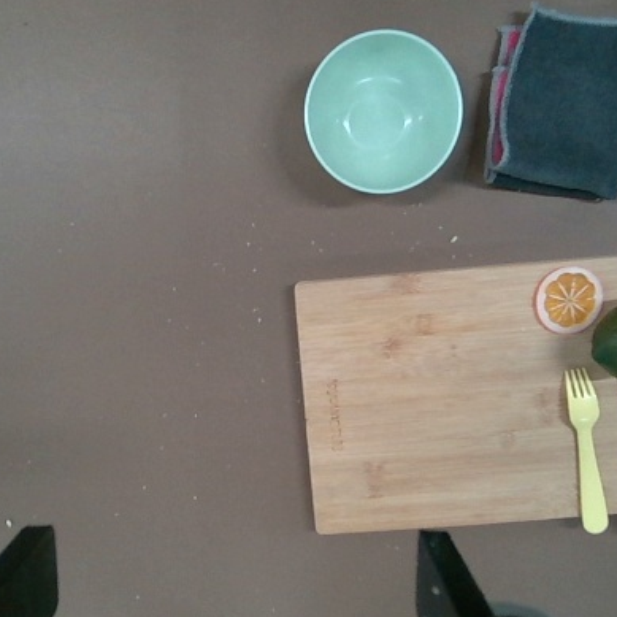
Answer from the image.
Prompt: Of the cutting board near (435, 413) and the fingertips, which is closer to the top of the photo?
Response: the cutting board near (435, 413)

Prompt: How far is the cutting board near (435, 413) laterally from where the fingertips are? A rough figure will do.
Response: 15 centimetres to the right

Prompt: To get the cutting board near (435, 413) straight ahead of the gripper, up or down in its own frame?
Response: down

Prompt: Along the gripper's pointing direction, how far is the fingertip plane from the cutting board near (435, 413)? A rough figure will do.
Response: about 38 centimetres

